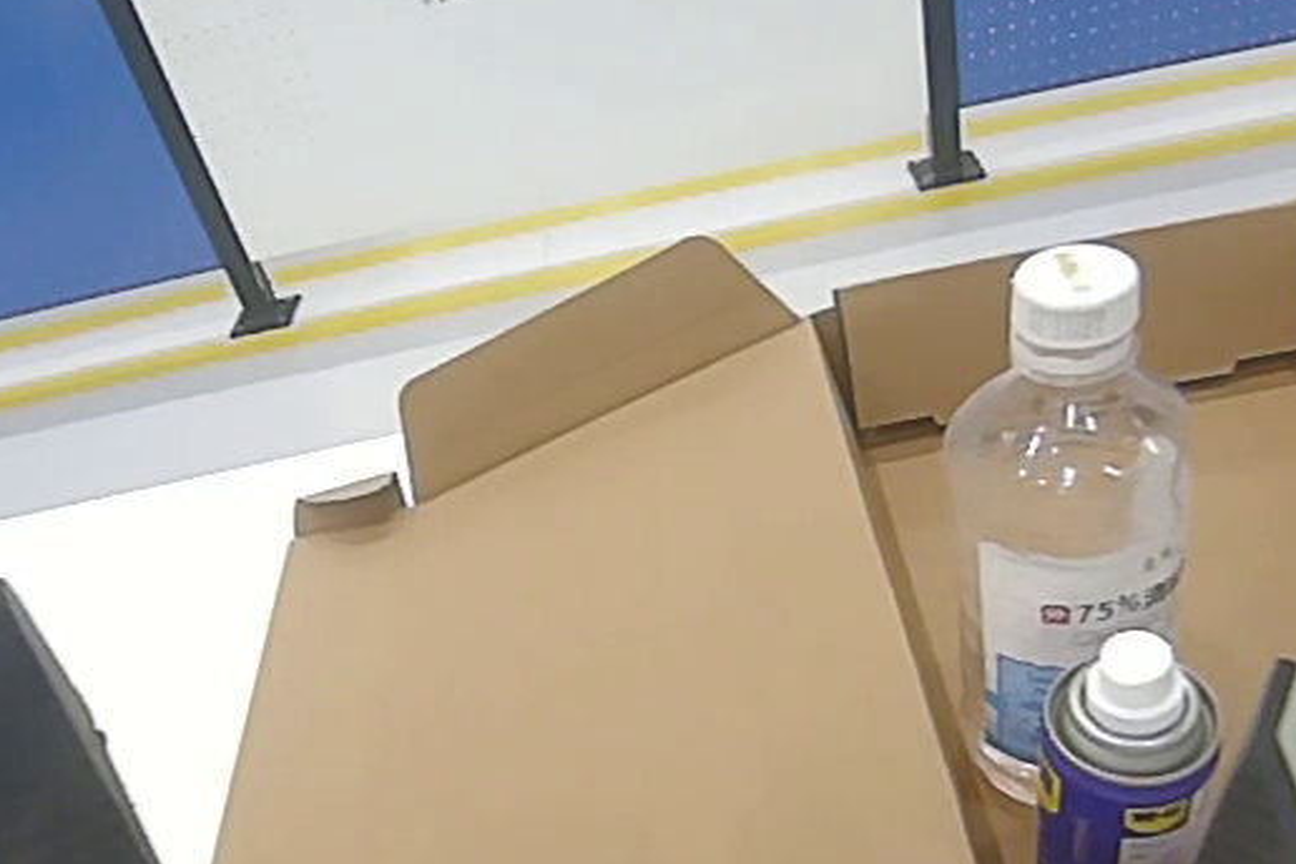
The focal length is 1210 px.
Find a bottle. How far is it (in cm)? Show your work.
Pixel: (1071, 450)
Edge pixels: (958, 527), (1186, 516)
Size in pixels = sqrt((1186 - 958)^2 + (527 - 516)^2) = 228 px
True size: about 6.0 cm
Distance = focal length * true size / size in pixels = 1210 * 6.0 / 228 = 31.8 cm
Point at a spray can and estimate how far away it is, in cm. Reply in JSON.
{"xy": [1128, 727], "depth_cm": 29.3}
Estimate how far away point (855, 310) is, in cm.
51.8
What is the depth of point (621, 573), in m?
0.464
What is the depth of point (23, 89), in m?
2.248
